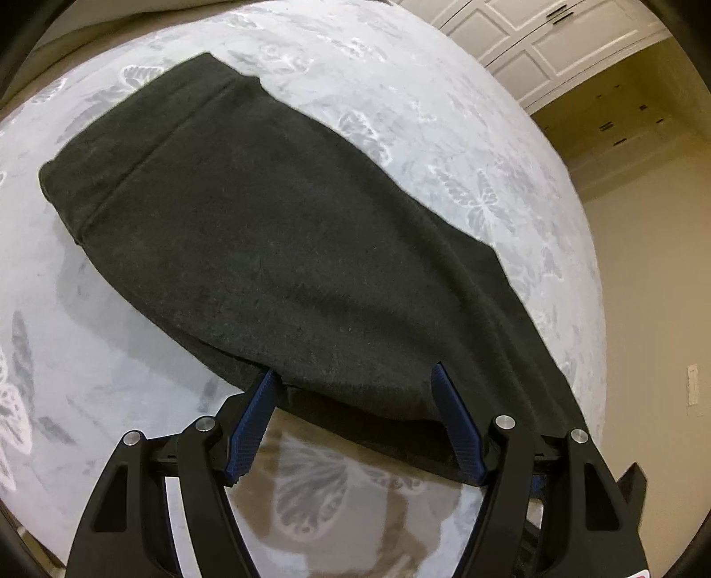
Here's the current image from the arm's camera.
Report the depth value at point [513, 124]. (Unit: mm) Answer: 609 mm.
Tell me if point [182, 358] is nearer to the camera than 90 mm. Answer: No.
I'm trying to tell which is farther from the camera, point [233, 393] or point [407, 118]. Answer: Point [407, 118].
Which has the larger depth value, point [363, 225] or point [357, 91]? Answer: Point [357, 91].
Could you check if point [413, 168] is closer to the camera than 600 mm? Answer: Yes.
